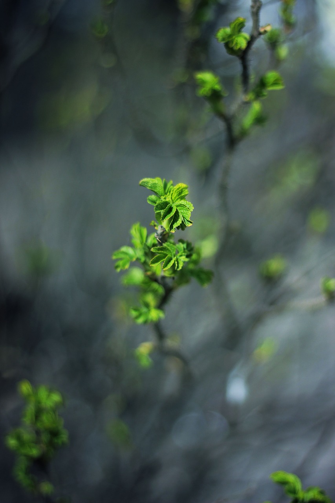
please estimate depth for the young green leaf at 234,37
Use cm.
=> around 19.0 cm
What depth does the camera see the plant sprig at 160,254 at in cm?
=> around 17.0 cm
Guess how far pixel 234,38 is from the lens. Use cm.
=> around 19.0 cm
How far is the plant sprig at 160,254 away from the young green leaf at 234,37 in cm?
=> around 10.3 cm
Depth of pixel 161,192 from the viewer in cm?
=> around 16.8 cm
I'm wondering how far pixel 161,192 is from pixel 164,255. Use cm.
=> around 2.5 cm
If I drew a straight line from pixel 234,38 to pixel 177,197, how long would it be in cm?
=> around 8.2 cm
